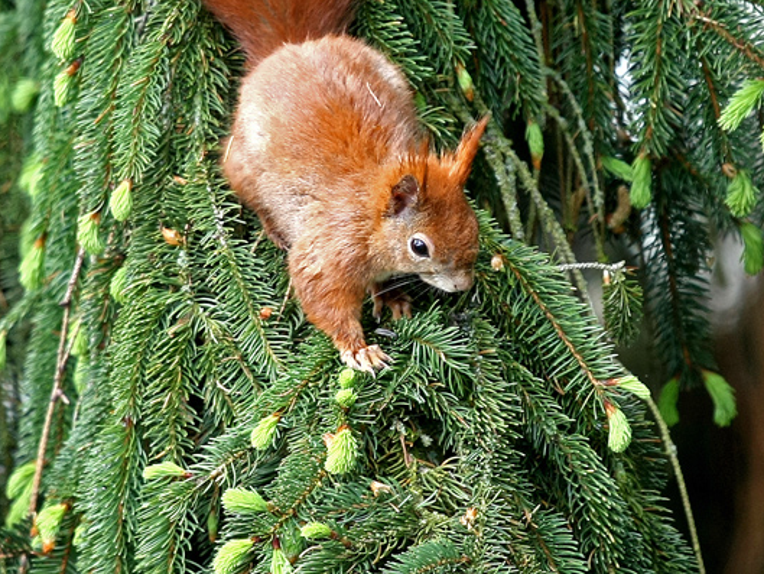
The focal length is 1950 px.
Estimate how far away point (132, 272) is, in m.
0.895
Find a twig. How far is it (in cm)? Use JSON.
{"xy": [57, 380], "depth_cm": 94.5}
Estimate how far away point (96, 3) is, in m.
0.931
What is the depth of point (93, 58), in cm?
92.4
